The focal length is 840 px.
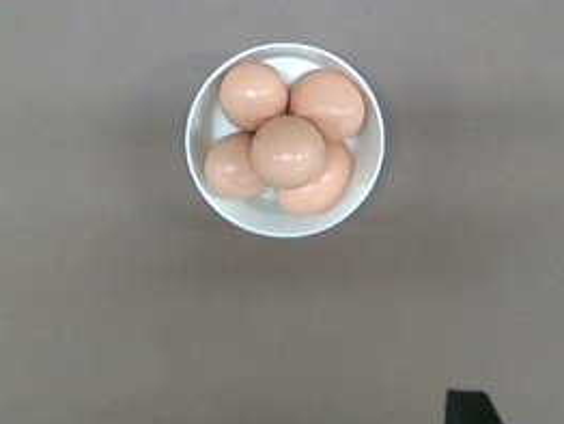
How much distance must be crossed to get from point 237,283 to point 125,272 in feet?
0.25

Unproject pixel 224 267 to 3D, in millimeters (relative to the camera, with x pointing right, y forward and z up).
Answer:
(-39, 571, -36)

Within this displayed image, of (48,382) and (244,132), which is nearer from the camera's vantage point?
(244,132)

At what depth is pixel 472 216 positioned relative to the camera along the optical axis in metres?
0.56

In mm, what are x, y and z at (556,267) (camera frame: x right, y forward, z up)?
(184, 571, -36)

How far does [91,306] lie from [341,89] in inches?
9.12

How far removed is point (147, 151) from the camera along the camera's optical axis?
0.55m

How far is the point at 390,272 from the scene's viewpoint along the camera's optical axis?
572 mm

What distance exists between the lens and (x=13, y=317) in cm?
58.1

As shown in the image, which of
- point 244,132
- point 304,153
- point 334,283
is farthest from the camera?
point 334,283

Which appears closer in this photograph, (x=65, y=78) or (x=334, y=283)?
(x=65, y=78)

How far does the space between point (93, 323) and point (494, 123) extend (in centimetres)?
30.1

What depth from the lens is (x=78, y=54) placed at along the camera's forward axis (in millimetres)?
530

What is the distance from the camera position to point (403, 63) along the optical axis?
0.53 metres

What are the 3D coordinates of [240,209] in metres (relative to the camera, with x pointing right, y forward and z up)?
(-0.026, 0.516, 0.002)

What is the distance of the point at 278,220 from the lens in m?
0.52

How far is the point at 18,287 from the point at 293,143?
0.767 ft

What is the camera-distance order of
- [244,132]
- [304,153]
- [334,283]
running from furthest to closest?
[334,283]
[244,132]
[304,153]

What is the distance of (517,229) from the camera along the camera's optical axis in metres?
0.56

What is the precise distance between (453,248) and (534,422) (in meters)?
0.14

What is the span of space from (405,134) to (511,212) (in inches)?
3.48

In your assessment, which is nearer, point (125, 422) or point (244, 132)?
point (244, 132)

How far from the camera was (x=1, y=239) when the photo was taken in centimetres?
56.5
